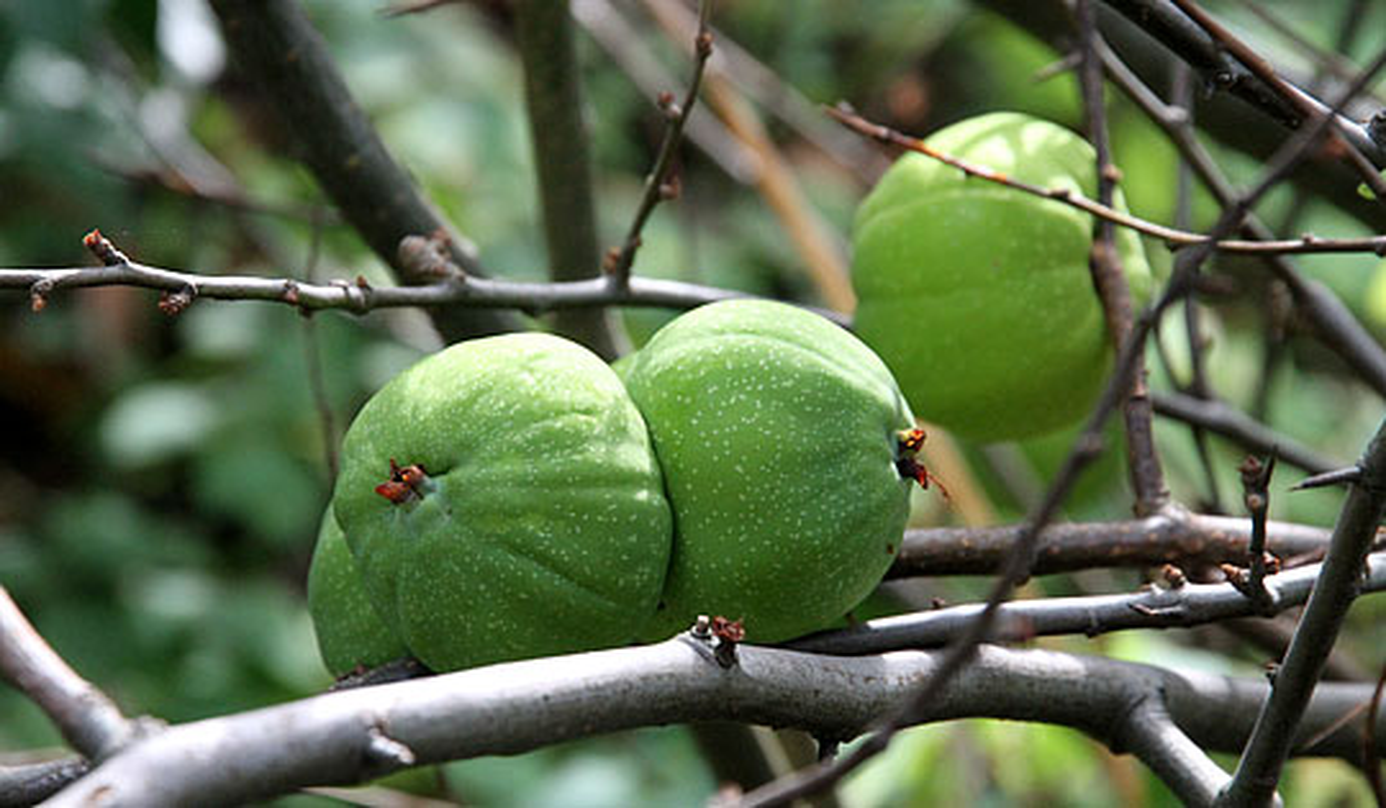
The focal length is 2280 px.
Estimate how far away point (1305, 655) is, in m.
0.316
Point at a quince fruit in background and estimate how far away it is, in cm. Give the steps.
Location: (989, 280)
Endpoints: (974, 119), (1002, 439)
Span in pixels = √((1002 - 974)² + (439 - 119)²) = 321 px
Actual span ≈ 5.9 cm
Distance from the camera = focal length · actual span / span in pixels = 2280 · 5.9 / 321 = 41.9 cm
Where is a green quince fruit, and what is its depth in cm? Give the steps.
Location: (773, 465)
Endpoints: (748, 301), (796, 634)
Span in pixels = √((796 - 748)² + (634 - 301)²) = 336 px
Actual span ≈ 5.2 cm
Distance from the camera = focal length · actual span / span in pixels = 2280 · 5.2 / 336 = 35.3 cm
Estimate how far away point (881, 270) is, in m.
0.428
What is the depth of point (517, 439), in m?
0.346
